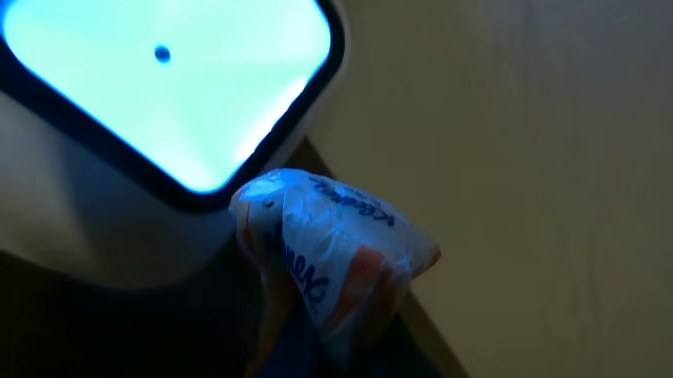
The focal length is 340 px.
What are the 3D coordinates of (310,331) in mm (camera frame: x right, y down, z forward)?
(-5, 29, 68)

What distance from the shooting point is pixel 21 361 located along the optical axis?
112mm

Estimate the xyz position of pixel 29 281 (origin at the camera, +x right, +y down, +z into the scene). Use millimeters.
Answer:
(-103, 32, 115)

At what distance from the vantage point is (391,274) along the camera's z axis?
2.74 inches

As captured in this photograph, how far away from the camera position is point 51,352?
11.8 cm

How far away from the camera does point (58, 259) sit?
12.1 centimetres

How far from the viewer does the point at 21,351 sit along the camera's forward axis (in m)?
0.112

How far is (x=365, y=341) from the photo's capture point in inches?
2.82

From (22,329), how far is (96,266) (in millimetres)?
27

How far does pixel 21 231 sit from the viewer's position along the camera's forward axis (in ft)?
0.371

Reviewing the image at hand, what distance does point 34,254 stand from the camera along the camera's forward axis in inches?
4.60

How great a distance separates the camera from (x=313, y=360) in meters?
0.062

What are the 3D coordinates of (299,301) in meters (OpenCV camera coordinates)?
(-0.008, 0.028, 0.082)
